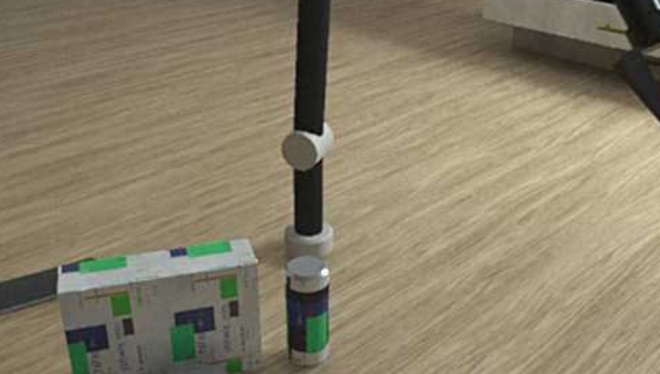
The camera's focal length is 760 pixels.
> Work out how far pixel (212, 276) is from the camera's viewpoint. Report lengths in mm. Use a full sentence.
Seen from the camera, pixel (212, 276) lies at a depth of 869 mm.
> Who is nearer to the camera, pixel (591, 238) or pixel (241, 293)? Use a full sentence.
Comparing how far pixel (591, 238) and pixel (241, 293) are from the camera, the nearer is pixel (241, 293).
> What's the as-the-crow-flies distance from the box at (159, 316) to pixel (85, 280) (mm)? Use a full sentence.
The vector from the box at (159, 316) to pixel (85, 280) has a length of 91 mm.
> Give me the range from the camera to the can at (306, 310). Report lengths in mm. Use a full sentence.
Judging by eye, the can at (306, 310) is 908 mm from the camera.
> From the camera, how far is pixel (217, 291) (mm)? Use a full sentence.
The scene depth at pixel (217, 291) is 880 mm.
